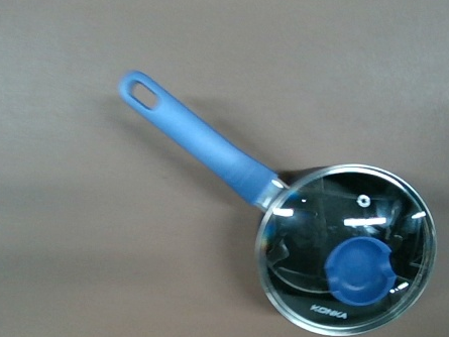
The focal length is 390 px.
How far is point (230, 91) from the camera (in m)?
0.426
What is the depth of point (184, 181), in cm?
44.8
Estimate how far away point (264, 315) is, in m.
0.483
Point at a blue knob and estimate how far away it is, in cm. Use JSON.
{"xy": [362, 276], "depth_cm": 34.0}
